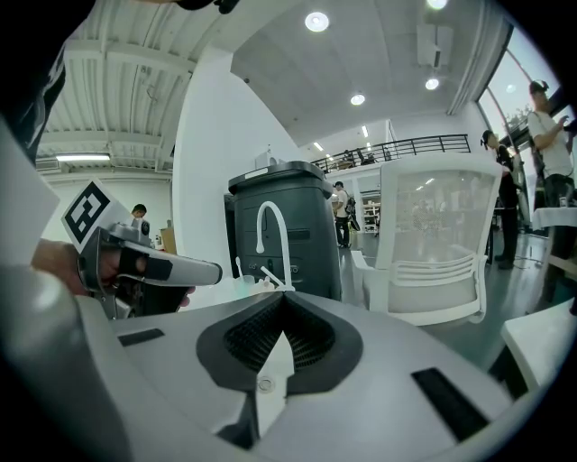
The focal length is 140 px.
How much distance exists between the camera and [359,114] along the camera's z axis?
378.0 centimetres

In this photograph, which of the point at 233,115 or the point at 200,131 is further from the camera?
the point at 233,115

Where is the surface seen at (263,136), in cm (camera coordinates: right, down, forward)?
(-42.6, -163.3, 219.8)

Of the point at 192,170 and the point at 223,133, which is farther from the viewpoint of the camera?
the point at 223,133

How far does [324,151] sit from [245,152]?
16.320 ft

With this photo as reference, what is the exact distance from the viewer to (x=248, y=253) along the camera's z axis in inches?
28.28

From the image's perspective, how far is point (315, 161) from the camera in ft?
18.985

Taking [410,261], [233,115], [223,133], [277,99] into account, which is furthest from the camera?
[277,99]

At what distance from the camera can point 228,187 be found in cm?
68.3

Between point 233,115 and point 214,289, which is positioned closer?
point 214,289

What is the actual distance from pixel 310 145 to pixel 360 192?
305.1 centimetres

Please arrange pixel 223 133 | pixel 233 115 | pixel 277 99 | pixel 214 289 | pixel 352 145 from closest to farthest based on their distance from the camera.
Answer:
1. pixel 214 289
2. pixel 223 133
3. pixel 233 115
4. pixel 277 99
5. pixel 352 145

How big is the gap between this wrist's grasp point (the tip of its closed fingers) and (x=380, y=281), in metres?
0.423

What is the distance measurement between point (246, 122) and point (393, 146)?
485.0cm

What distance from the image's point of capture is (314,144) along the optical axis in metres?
5.581

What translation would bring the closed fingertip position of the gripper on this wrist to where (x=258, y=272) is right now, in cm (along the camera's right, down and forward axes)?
(-14.7, 19.7, 59.1)

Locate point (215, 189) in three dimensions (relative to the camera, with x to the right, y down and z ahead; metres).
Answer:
(-0.384, -0.199, 0.662)

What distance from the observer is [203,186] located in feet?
1.997

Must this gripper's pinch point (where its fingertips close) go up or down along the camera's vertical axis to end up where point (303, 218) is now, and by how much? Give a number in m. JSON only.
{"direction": "up", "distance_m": 0.086}

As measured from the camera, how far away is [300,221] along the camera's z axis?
1.959 feet

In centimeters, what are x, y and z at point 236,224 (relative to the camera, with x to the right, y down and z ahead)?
(-29.3, -1.2, 76.2)

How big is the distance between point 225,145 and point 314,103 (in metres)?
4.913

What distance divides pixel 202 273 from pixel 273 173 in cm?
53.2

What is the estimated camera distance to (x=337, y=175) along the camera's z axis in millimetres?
5285

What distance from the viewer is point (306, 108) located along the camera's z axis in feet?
12.824

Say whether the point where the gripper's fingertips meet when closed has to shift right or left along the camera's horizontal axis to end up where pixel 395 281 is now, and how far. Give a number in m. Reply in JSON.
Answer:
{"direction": "right", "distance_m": 0.354}

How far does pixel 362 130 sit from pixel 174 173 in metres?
6.294
